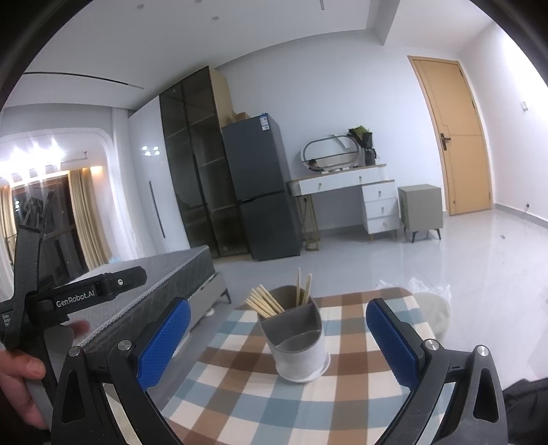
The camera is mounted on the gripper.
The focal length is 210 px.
Next, the distance between the checked table located at column 239, row 393 and the spot at column 190, row 157. Round it. Tell me briefly.

2.3 m or so.

Looking at this photo, what's the depth of the spot at column 232, row 209? Round it. Tell me briefly.

Close to 2.2 m.

Tell me if the spot at column 347, row 96 is beyond 1.1 m from the camera. True or false?

True.

How far does the camera sit from the checked table located at column 239, row 393? Round it. Tell me briefly.

Estimated at 0.3 m.

